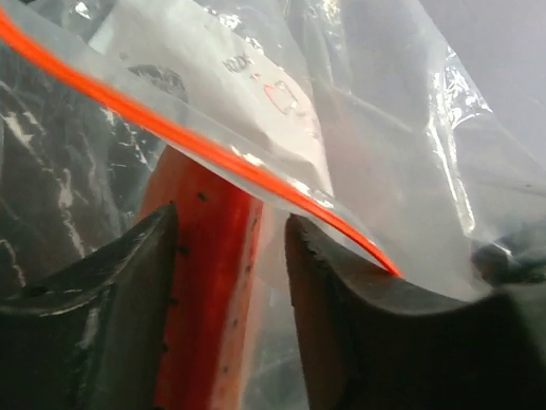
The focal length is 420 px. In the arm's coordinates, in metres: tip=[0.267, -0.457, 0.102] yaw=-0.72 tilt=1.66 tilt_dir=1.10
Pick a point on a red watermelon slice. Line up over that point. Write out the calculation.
Red watermelon slice: pixel (209, 278)
Spot straight below the gripper: (29, 272)
Gap right in the image ≈ -0.005 m (measured in the arm's xy plane; from this camera angle, the point appears right of the landing spot)
Gap up in the image ≈ -0.031 m
Image right, in the arm's axes = (cos(yaw), sin(yaw)) = (cos(-0.72), sin(-0.72)) = (0.752, -0.659)
Image up, in the arm's axes = (-sin(yaw), cos(yaw)) = (0.659, 0.752)
Move = gap right × image right + gap up × image up = -0.005 × (0.752, -0.659) + (-0.031) × (0.659, 0.752) = (-0.024, -0.020) m
Target = tip + move = (0.267, -0.457) + (-0.024, -0.020) = (0.243, -0.477) m
Distance to move = √((-0.024)² + (-0.020)²) = 0.031 m
Already lined up (within 0.02 m)? 0.031 ≥ 0.02, so no
